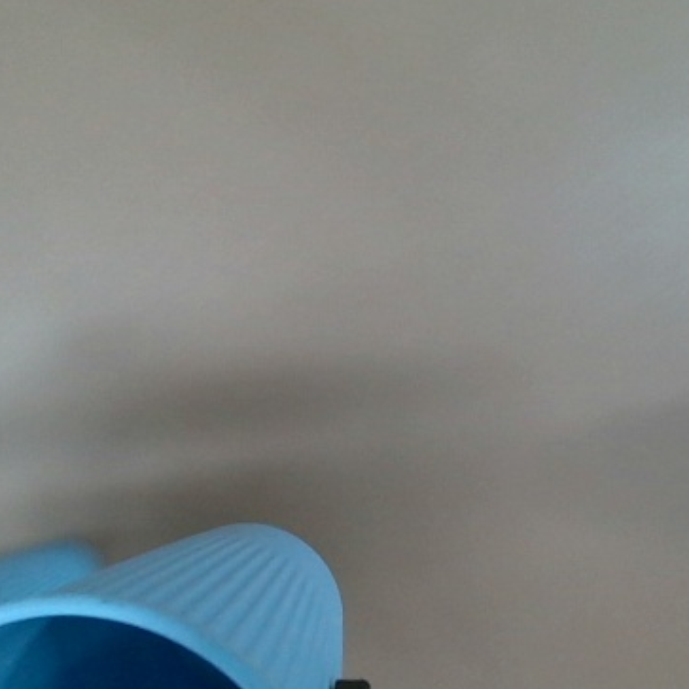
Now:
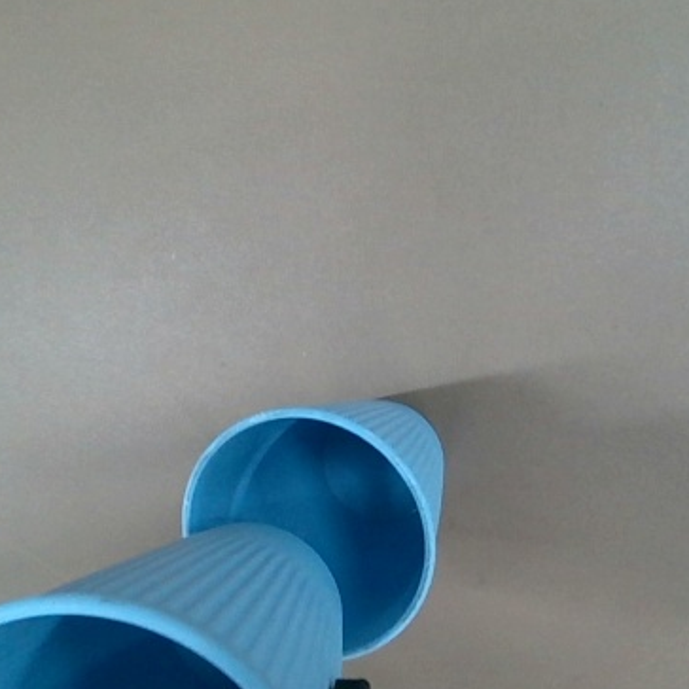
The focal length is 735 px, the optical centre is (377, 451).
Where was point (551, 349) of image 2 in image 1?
[138, 518]
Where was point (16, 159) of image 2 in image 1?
out of view
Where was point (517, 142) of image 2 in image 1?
[108, 390]
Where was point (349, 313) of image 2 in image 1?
[13, 486]
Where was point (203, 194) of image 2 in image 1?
out of view
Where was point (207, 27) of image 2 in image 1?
out of view
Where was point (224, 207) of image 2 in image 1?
out of view
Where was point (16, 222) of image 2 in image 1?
out of view
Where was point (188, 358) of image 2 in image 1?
out of view
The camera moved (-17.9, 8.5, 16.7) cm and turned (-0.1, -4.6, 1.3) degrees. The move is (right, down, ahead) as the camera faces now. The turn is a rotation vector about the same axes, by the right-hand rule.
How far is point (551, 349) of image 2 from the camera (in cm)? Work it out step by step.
Match in image 1: (138, 518)
Lens distortion: small
Corrected for the turn = (138, 518) rotated by (0.1, 4.6, -1.3) degrees = (203, 520)
Disparity in x = 203 − 551 = -348 px
Pixels from centre = 203 − 377 = -174 px
Depth = (focal length × move right − pixels from centre × move ahead) / disparity = (735 × (-17.9) − (-174) × 16.7) / (-348) = (-13156.5 − (-2905.8)) / (-348) = -10250.7 / (-348) = 29.5 cm
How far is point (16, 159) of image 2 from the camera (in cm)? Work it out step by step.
Match in image 1: out of view, so can't triangulate
Estimated depth ≈ 33.0 cm
